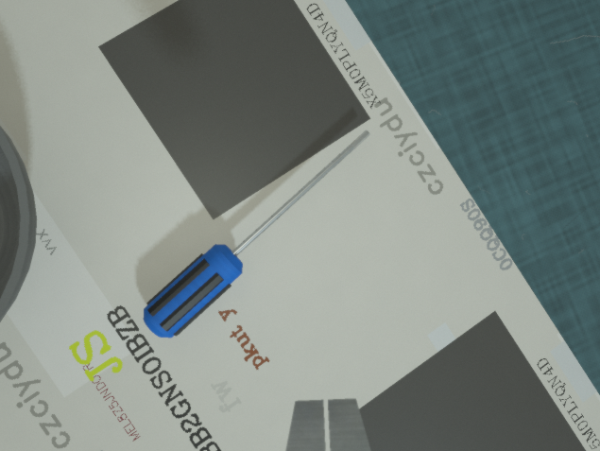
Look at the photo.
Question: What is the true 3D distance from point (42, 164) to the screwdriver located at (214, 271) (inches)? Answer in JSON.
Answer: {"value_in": 3.6}

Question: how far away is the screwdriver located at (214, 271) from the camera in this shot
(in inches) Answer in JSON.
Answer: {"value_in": 8.0}

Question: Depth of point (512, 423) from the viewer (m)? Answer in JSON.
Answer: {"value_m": 0.228}

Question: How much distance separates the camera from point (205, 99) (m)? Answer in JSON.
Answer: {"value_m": 0.223}

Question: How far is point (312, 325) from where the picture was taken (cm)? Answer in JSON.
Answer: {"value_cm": 22.2}

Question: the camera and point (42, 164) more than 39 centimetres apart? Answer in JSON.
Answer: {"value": false}

